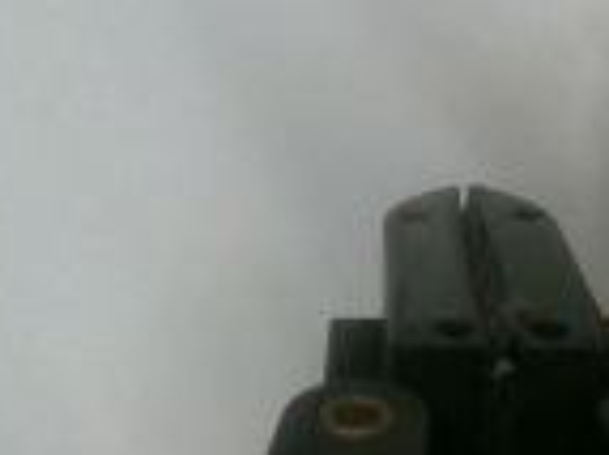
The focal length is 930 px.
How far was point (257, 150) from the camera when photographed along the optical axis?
14.1 cm

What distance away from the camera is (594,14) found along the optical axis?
14.4 cm

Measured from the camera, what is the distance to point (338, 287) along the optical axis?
13.1cm

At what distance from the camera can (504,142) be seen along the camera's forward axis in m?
0.137

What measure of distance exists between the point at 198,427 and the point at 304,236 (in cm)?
3.1

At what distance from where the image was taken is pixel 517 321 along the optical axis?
0.260ft

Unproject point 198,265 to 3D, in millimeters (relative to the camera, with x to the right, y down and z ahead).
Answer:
(-15, 6, 135)

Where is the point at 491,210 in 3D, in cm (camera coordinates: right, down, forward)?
(2.1, -0.2, 10.0)

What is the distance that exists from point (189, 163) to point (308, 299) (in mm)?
29

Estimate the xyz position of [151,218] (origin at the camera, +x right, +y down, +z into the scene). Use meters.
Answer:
(-0.022, -0.001, 0.139)

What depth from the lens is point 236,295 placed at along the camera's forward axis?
133 mm

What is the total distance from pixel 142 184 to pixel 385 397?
3.03 inches

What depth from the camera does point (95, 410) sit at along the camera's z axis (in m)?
0.129

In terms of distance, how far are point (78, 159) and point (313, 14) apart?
0.043 m

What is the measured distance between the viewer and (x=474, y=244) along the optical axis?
96mm

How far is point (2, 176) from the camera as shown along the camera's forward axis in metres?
0.145

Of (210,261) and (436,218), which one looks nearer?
(436,218)

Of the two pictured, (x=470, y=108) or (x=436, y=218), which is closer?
(x=436, y=218)
